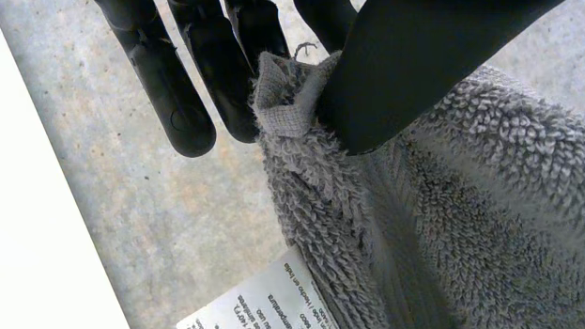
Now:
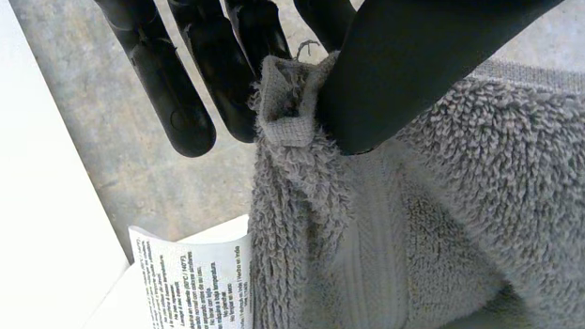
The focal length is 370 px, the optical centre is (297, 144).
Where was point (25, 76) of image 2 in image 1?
[97, 294]
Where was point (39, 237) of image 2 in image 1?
out of view
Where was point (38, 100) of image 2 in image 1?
[108, 315]
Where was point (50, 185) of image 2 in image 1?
out of view
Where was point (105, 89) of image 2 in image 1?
[169, 289]
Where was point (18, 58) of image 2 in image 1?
[91, 277]
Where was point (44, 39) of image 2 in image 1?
[113, 248]
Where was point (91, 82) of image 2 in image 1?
[156, 284]
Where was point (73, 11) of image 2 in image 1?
[138, 218]
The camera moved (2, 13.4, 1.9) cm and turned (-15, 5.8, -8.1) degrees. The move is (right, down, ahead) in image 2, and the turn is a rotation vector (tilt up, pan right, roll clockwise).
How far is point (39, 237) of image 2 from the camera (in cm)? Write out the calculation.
Same point in image 1: out of view, so can't triangulate
Depth ≈ 45.2 cm
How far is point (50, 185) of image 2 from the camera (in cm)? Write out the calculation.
Same point in image 1: out of view, so can't triangulate
Depth ≈ 50.6 cm
